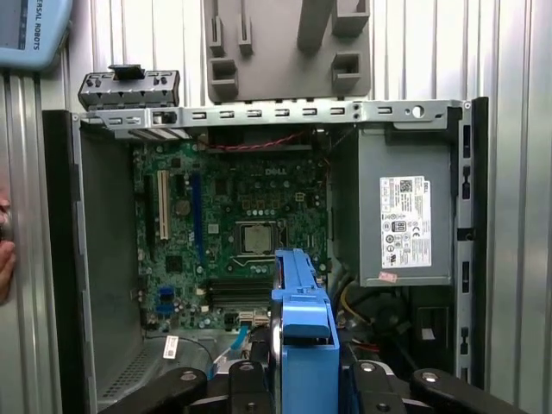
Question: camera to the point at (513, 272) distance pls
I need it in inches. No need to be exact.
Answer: Somewhere near 18 inches.

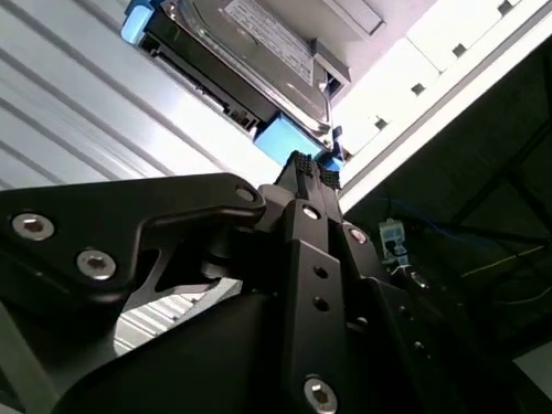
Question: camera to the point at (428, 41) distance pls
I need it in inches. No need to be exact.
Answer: Somewhere near 13 inches.

